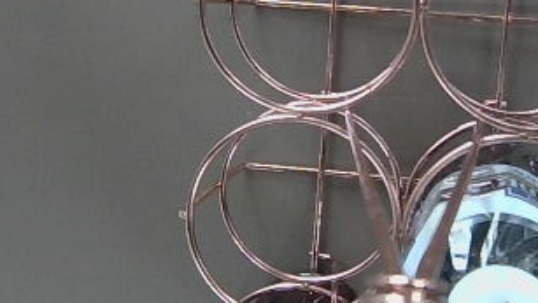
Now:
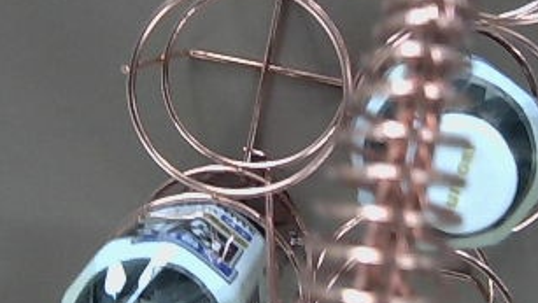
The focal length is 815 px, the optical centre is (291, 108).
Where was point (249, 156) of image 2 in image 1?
[315, 262]
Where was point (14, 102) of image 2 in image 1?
[83, 227]
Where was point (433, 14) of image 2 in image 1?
moved
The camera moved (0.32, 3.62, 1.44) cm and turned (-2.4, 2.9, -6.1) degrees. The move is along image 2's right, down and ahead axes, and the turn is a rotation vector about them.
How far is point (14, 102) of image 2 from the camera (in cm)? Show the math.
Match in image 1: (83, 227)
Lens distortion: small
Corrected for the turn = (83, 227) rotated by (2.4, -2.9, 6.1) degrees = (30, 169)
Disparity in y = 169 - 102 = 67 px
Pixels from centre = 169 - 108 = 61 px
Depth = (focal length × move down - pixels from centre × move ahead) / disparity = (815 × 3.62 - 61 × 1.44) / 67 = (2950.3 - 87.84) / 67 = 2862.46 / 67 = 42.7 cm
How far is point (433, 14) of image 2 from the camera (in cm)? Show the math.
Match in image 1: it moved, so can't triangulate
Depth by eye ≈ 21.6 cm
